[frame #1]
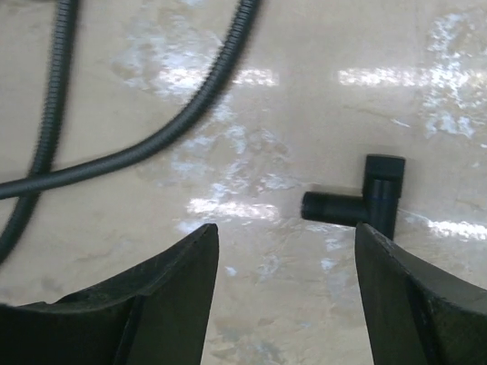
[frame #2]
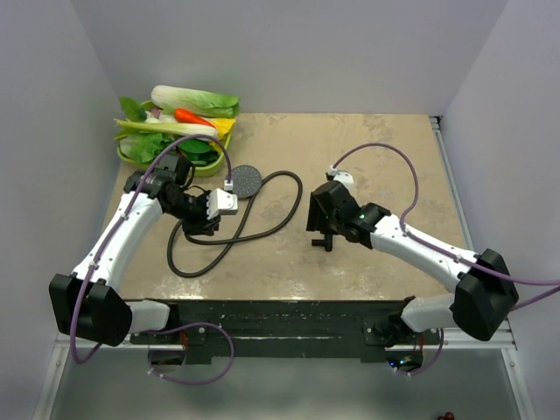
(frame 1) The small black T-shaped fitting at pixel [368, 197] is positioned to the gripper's right.
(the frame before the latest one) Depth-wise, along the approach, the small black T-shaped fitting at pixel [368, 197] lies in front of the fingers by 5.9 cm.
